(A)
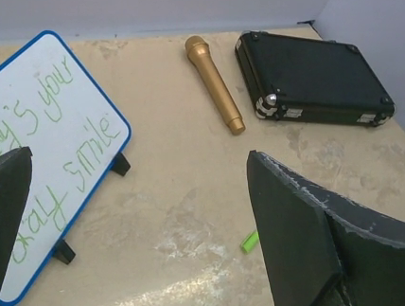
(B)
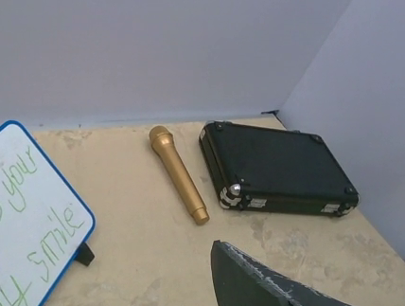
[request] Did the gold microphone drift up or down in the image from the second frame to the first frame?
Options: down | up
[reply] up
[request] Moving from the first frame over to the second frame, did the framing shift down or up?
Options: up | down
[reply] up
